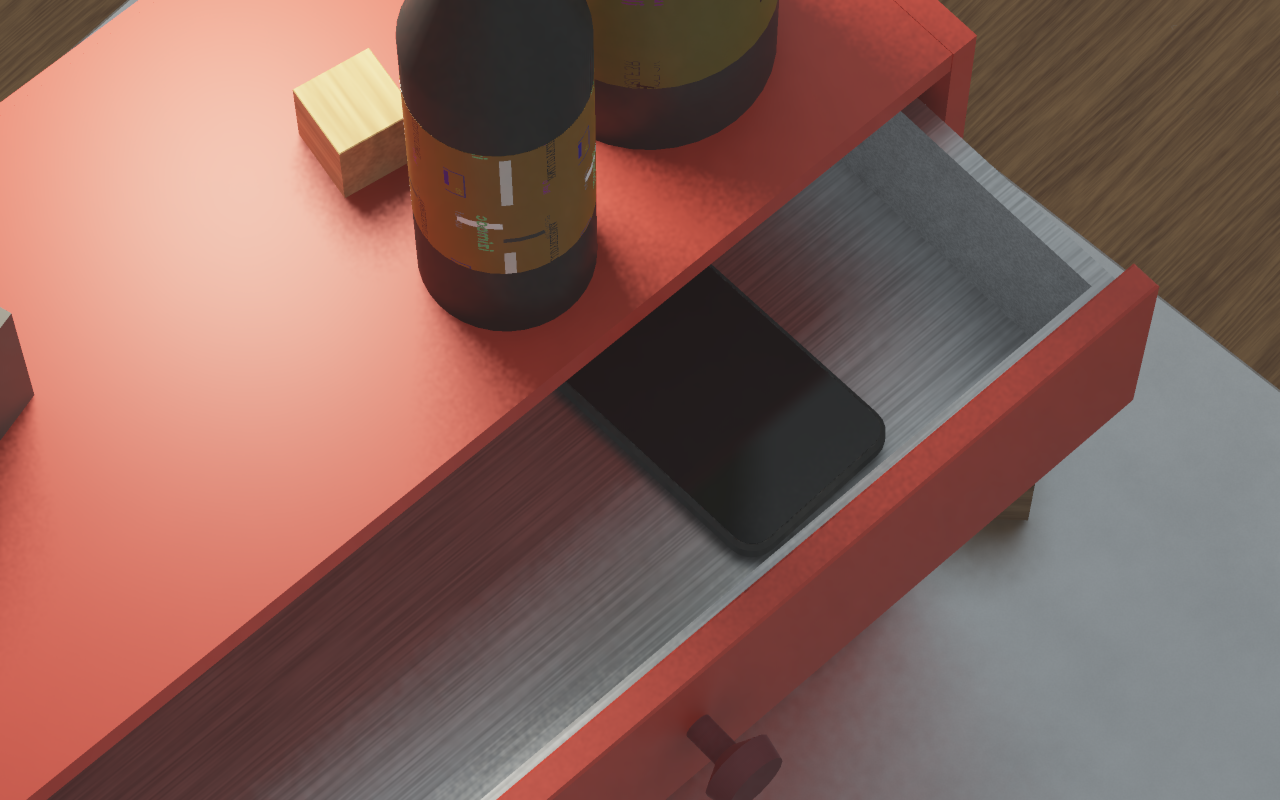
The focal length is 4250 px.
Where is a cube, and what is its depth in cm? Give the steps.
Pixel: (353, 122)
Edge pixels: (326, 71), (384, 175)
Apparent size = √((384 - 326)² + (175 - 71)²) = 119 px
Actual size ≈ 4.1 cm
Distance from the camera = focal length × actual size / apparent size = 4250 × 4.1 / 119 = 146.4 cm
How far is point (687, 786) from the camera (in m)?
1.767
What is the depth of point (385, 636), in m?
1.454
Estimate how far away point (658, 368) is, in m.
1.491
